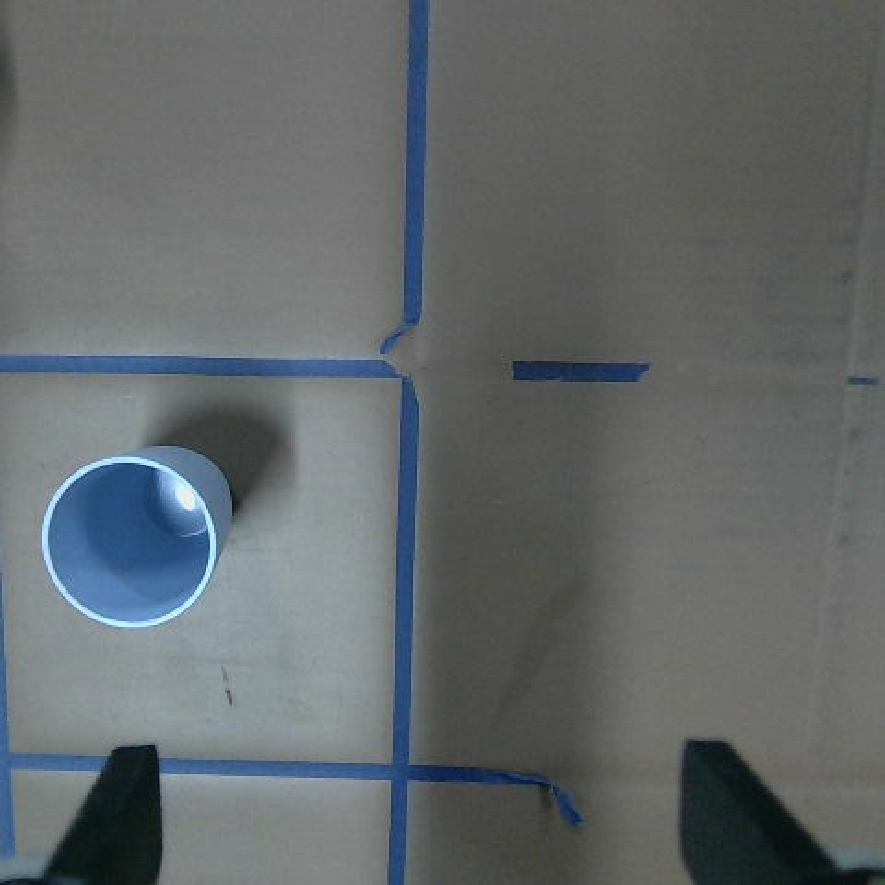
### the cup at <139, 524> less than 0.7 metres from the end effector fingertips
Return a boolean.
true

